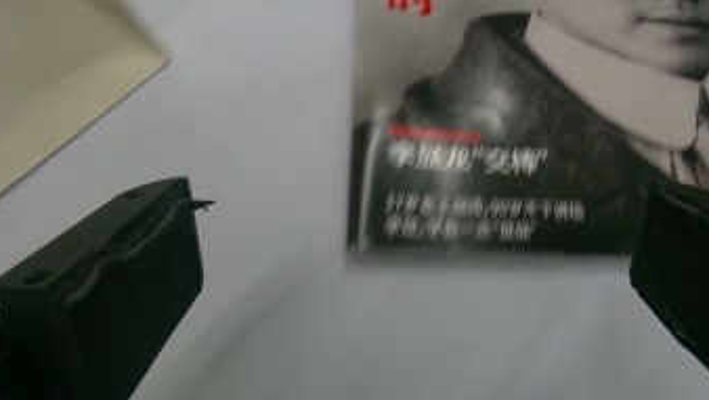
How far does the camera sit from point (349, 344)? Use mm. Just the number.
119
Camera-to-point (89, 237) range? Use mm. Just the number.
66
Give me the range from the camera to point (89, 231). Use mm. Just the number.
68
